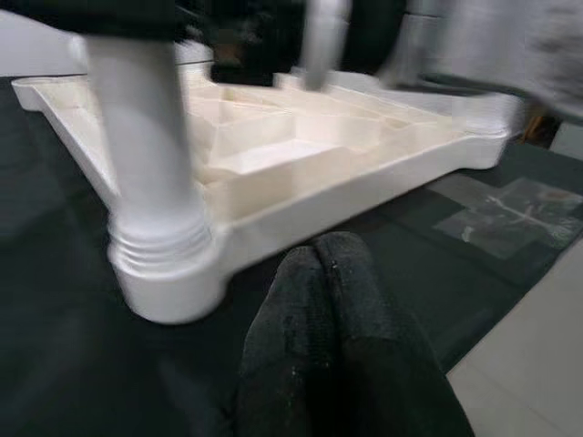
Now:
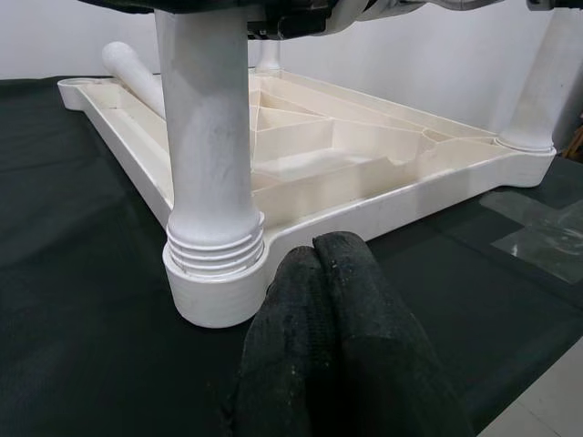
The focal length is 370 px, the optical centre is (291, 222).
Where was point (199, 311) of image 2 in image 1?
[150, 307]
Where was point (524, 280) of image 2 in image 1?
[461, 259]
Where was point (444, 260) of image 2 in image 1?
[389, 244]
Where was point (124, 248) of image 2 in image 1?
[82, 248]
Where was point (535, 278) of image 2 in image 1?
[471, 256]
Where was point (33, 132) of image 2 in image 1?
out of view
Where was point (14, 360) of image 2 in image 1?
out of view
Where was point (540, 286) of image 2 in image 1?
[475, 263]
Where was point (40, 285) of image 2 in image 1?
out of view
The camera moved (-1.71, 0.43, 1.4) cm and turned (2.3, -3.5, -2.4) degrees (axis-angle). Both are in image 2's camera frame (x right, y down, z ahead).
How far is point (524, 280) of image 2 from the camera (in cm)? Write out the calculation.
Match in image 1: (461, 259)
Lens distortion: small
Corrected for the turn = (461, 259) rotated by (-2.3, 3.5, 2.4) degrees = (488, 283)
Disparity in x = 488 - 524 = -36 px
Pixels from centre = 488 - 291 = 197 px
Depth = (focal length * move right - pixels from centre * move ahead) / disparity = (370 * (-1.71) - 197 * 1.4) / (-36) = (-632.7 - 275.8) / (-36) = -908.5 / (-36) = 25.2 cm
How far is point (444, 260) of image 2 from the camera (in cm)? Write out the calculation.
Match in image 1: (389, 244)
Lens distortion: small
Corrected for the turn = (389, 244) rotated by (-2.3, 3.5, 2.4) degrees = (413, 264)
Disparity in x = 413 - 444 = -31 px
Pixels from centre = 413 - 291 = 122 px
Depth = (focal length * move right - pixels from centre * move ahead) / disparity = (370 * (-1.71) - 122 * 1.4) / (-31) = (-632.7 - 170.8) / (-31) = -803.5 / (-31) = 25.9 cm
